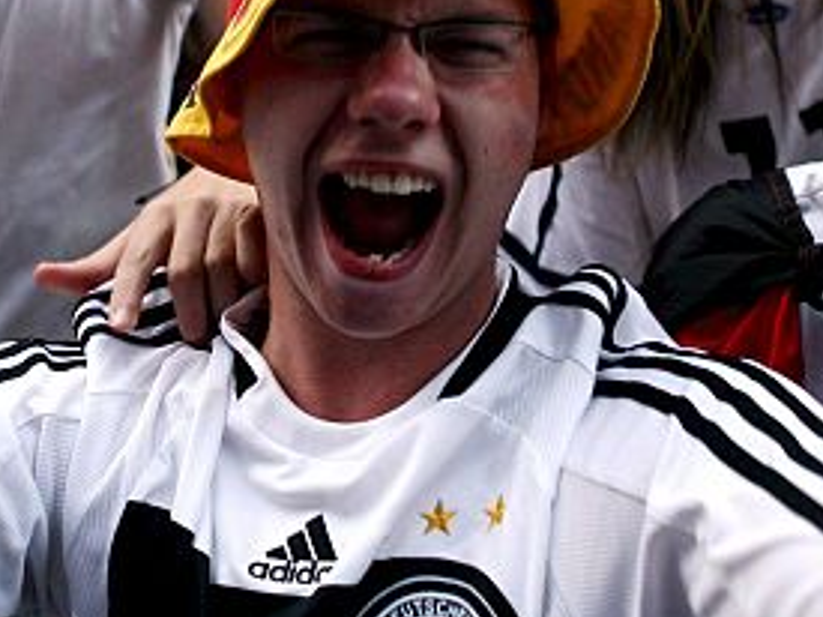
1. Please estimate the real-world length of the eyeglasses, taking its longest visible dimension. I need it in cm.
12.7
